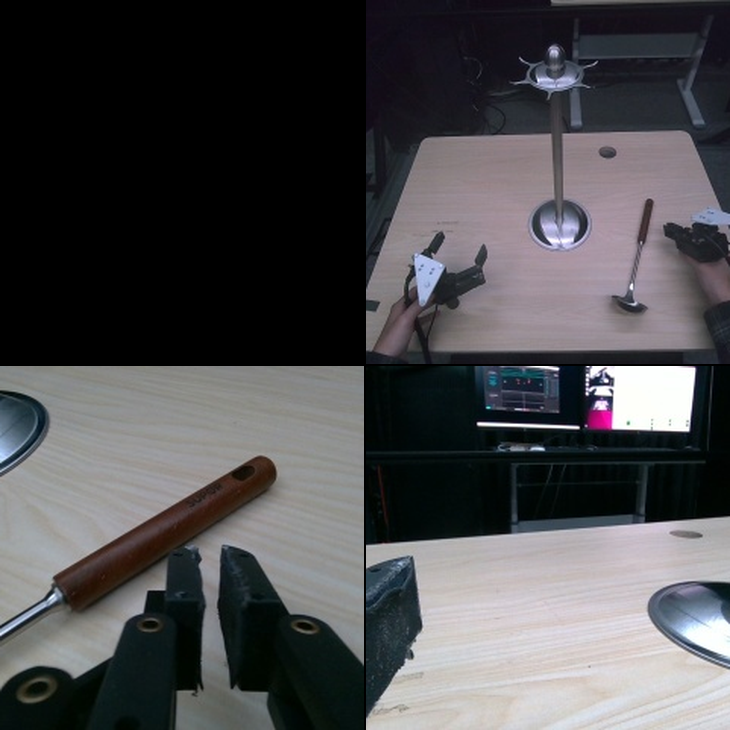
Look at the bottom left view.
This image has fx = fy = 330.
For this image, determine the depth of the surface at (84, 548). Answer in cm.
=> 16.2 cm
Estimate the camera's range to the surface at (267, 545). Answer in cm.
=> 15.8 cm
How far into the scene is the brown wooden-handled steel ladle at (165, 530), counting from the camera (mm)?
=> 150 mm
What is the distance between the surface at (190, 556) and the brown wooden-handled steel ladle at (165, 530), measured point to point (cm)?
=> 5.6 cm
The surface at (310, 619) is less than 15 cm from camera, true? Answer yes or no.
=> yes
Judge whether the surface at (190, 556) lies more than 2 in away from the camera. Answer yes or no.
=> yes
